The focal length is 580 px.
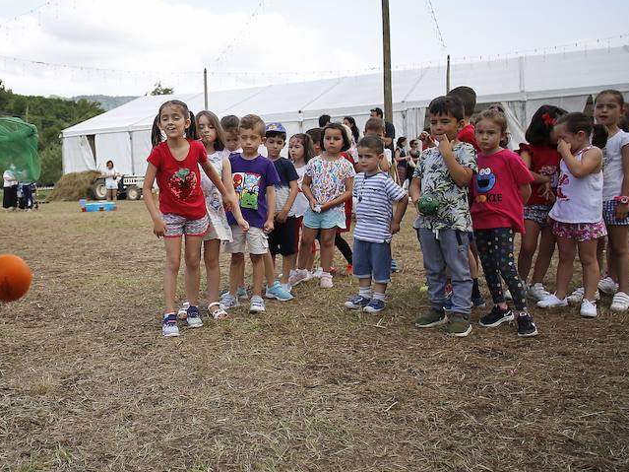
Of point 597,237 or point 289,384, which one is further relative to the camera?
point 597,237

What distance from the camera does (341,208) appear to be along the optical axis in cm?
620

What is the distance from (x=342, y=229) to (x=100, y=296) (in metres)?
2.66

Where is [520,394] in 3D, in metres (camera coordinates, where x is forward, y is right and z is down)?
(3.26, 1.13, 0.87)

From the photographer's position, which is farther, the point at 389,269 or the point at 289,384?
the point at 389,269

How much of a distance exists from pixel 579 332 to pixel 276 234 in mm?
3044

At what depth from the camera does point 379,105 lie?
22.3m

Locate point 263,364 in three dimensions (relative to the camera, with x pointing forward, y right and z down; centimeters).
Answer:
(380, -34, 84)

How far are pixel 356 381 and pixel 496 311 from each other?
1.67 meters

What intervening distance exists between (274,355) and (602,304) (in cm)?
302

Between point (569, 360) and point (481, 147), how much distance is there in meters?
1.72

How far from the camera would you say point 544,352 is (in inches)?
156

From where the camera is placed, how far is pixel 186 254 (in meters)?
4.86

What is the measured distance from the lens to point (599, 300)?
17.5 ft

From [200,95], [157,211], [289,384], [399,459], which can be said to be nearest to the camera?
[399,459]

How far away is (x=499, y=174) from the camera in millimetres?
4540

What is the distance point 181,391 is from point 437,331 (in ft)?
6.88

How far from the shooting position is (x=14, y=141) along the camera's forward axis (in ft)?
30.8

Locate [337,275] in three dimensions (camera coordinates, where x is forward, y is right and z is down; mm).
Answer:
(7017, 270, 475)

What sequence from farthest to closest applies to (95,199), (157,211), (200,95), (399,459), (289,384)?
(200,95)
(95,199)
(157,211)
(289,384)
(399,459)

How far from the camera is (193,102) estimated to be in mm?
30126

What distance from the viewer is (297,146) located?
6.65 m

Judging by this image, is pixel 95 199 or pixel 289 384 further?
pixel 95 199
